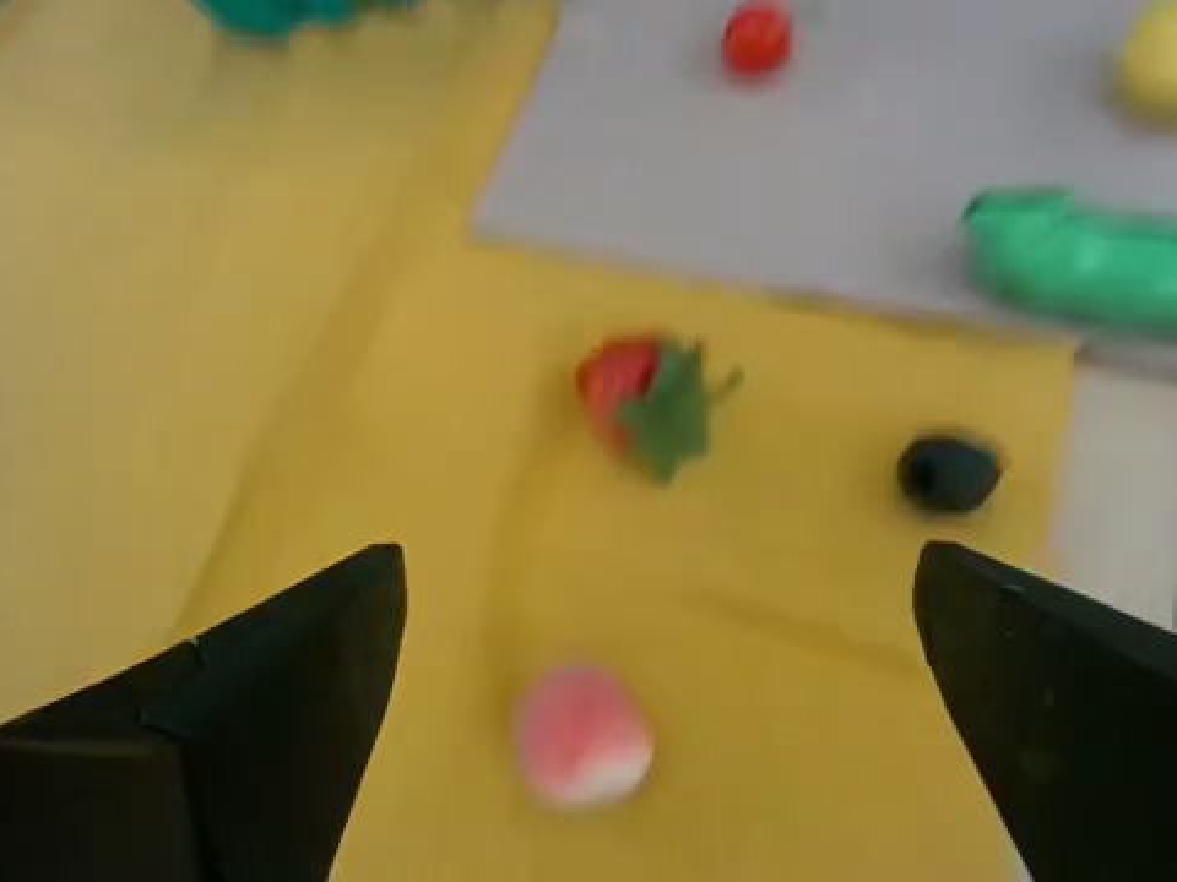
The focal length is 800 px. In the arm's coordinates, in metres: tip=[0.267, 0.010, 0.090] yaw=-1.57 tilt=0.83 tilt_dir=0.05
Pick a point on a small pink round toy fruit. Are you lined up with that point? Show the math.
Small pink round toy fruit: pixel (582, 736)
Spot straight below the gripper: (634, 699)
Gap right in the image ≈ -0.011 m
Gap up in the image ≈ -0.009 m
Image right, in the arm's axes = (cos(yaw), sin(yaw)) = (cos(-1.57), sin(-1.57)) = (0.001, -1.000)
Image up, in the arm's axes = (-sin(yaw), cos(yaw)) = (1.000, 0.001)
Move = gap right × image right + gap up × image up = -0.011 × (0.001, -1.000) + (-0.009) × (1.000, 0.001) = (-0.009, 0.011) m
Goal = tip + move = (0.267, 0.010) + (-0.009, 0.011) = (0.258, 0.021) m
Length of the move = √((-0.009)² + 0.011²) = 0.014 m
Lined up (within 0.02 m)? 0.014 < 0.02, so yes
